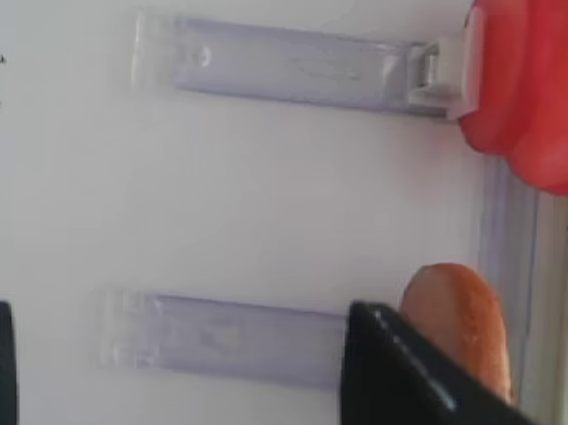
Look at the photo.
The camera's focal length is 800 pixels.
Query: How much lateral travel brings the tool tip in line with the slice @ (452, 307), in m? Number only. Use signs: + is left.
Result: -0.099
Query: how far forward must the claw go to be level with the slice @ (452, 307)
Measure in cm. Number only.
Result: 14.4
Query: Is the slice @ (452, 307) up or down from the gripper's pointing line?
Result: down
